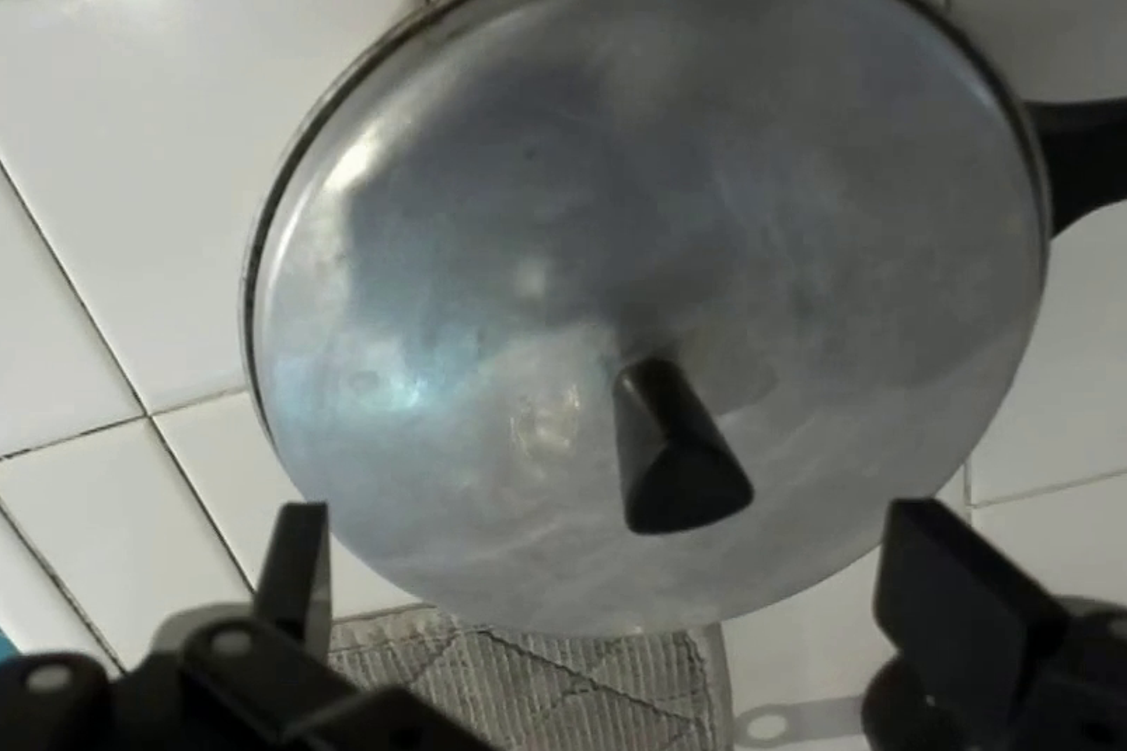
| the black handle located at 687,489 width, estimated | 17 millimetres |
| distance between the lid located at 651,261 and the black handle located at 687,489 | 43 millimetres |
